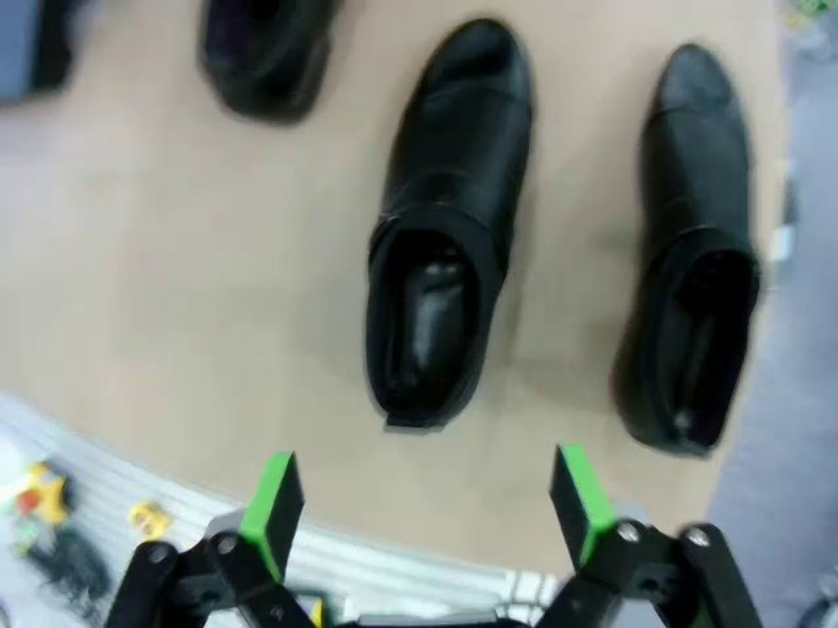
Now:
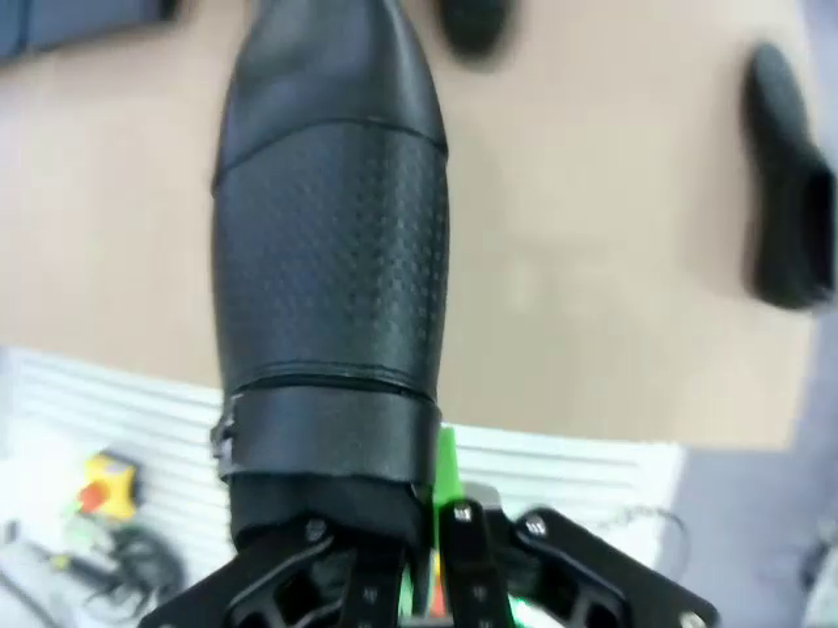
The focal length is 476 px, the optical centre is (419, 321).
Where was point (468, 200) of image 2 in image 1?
[252, 285]
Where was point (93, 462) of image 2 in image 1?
[33, 470]
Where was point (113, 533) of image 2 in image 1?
[54, 532]
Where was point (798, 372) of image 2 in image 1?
[697, 508]
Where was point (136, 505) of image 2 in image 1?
[68, 511]
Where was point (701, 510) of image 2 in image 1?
hidden
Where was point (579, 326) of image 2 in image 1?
[371, 432]
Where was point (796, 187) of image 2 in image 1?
[662, 282]
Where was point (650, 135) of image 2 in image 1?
hidden
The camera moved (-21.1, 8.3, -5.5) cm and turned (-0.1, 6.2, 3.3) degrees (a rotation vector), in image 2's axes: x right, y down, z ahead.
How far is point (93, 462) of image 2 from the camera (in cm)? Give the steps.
Match in image 1: (33, 470)
Lens distortion: too large to triangulate
Depth ≈ 55.8 cm
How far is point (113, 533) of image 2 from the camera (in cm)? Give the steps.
Match in image 1: (54, 532)
Lens distortion: too large to triangulate
Depth ≈ 59.1 cm
